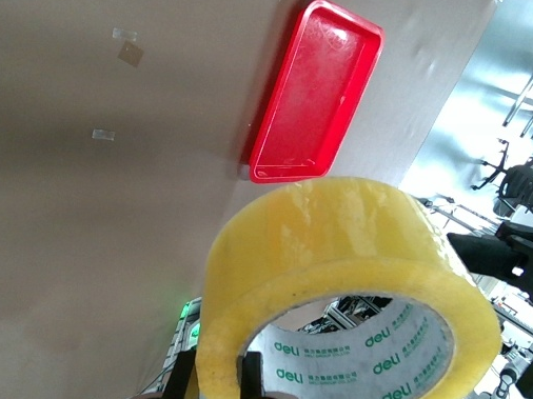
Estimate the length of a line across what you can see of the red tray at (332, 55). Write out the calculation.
Real span: about 33.3 cm
Opposite edges: (280, 181), (348, 11)
Span in the image = sqrt((348 - 280)^2 + (181 - 11)^2) = 183 px
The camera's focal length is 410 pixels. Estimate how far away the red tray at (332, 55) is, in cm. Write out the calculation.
Depth = focal length * real span / span in the image = 410 * 33.3 / 183 = 74.6 cm
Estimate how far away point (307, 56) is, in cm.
73.0
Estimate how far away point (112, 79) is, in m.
0.523
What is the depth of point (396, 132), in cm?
115.5
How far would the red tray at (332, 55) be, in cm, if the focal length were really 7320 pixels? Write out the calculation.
Depth = focal length * real span / span in the image = 7320 * 33.3 / 183 = 1332.0 cm
